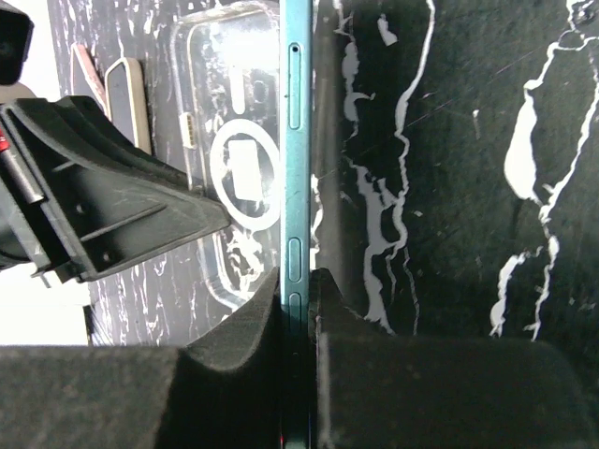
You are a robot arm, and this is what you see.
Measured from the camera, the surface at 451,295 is 13.1 cm away.
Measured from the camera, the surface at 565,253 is 10.1 cm away.
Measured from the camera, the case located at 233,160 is 23.7 cm away.
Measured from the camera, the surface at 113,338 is 64.0 cm away.
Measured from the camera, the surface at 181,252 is 33.4 cm away.
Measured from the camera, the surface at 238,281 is 25.7 cm away.
